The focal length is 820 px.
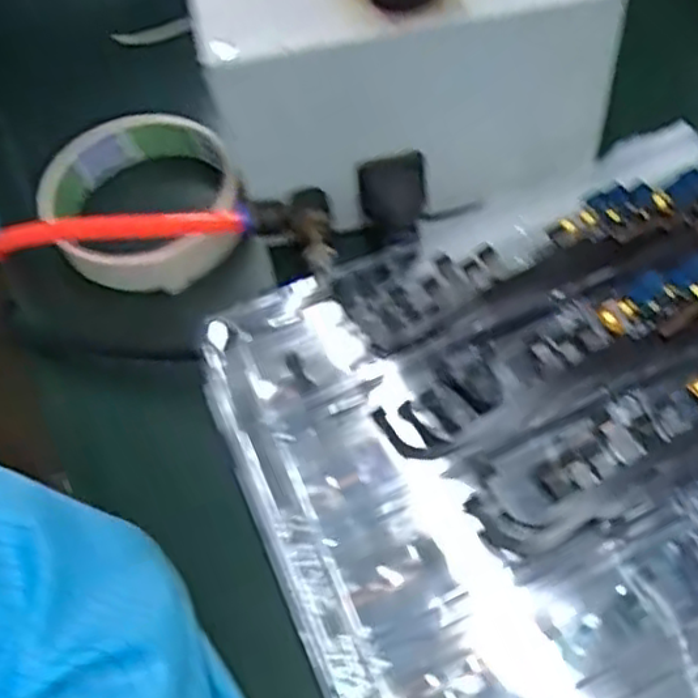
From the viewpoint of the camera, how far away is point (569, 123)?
338 millimetres

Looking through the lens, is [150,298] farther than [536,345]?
Yes

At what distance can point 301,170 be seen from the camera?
0.341 meters

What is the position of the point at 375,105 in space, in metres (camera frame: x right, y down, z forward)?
(0.011, -0.092, 0.315)

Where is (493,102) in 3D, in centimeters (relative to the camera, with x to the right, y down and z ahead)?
(5.8, -9.7, 32.2)

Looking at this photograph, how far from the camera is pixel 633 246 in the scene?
0.306m

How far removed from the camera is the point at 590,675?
0.815 feet

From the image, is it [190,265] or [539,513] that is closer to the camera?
[539,513]

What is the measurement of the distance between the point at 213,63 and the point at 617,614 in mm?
230

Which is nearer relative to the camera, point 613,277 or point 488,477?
point 488,477

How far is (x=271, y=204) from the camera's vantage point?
0.350 metres

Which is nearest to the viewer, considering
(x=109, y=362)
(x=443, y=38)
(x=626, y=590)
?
(x=626, y=590)

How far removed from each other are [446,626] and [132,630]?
103mm

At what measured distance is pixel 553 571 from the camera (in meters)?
0.255

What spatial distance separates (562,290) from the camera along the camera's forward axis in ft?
0.980

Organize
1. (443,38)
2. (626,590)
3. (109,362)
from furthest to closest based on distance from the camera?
(109,362), (443,38), (626,590)

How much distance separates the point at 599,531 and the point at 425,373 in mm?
83

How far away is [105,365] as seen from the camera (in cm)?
36.6

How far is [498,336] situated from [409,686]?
0.126m

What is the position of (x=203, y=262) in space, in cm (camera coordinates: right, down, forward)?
(-6.3, -3.8, 37.5)

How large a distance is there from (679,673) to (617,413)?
87 mm

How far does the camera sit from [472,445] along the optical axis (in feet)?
0.900

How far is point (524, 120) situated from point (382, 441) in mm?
146
